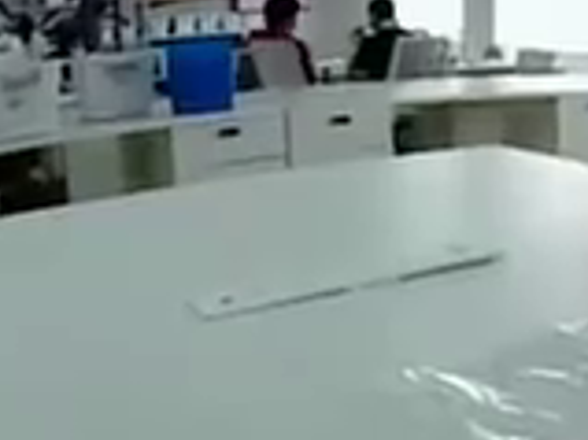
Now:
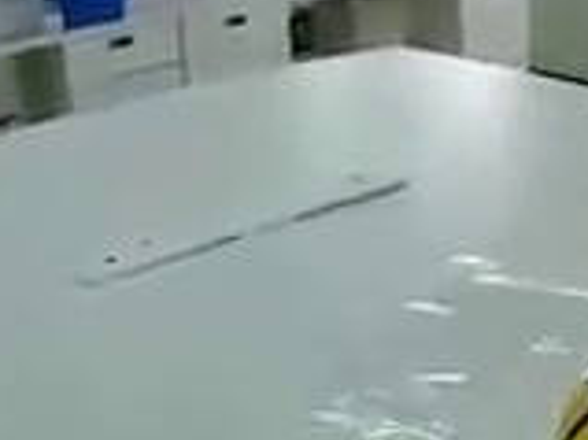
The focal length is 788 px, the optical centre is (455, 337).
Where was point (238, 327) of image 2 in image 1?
[338, 365]
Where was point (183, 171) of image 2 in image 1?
[290, 240]
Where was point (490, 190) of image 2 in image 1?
[578, 269]
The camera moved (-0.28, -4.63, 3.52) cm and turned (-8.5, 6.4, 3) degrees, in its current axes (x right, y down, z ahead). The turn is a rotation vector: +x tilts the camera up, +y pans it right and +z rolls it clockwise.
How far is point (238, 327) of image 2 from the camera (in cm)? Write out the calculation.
Same point in image 1: (338, 365)
Lens distortion: too large to triangulate
Depth ≈ 47.4 cm
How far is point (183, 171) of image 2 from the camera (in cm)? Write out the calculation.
Same point in image 1: (290, 240)
Lens distortion: too large to triangulate
Depth ≈ 74.7 cm
